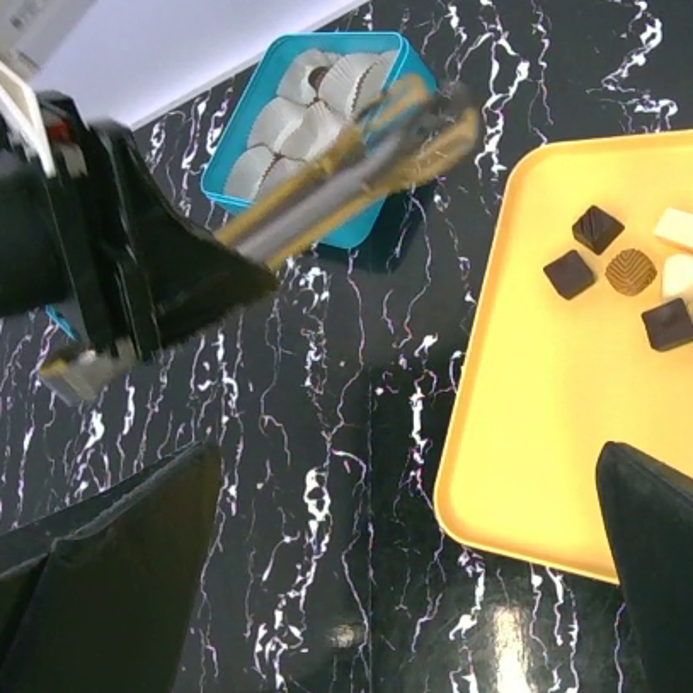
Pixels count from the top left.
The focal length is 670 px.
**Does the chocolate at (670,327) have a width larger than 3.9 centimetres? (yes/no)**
No

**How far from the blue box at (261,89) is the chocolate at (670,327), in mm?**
Around 487 millimetres.

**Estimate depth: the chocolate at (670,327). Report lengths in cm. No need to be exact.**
The chocolate at (670,327) sits about 41 centimetres away.

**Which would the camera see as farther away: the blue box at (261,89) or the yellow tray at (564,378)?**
the blue box

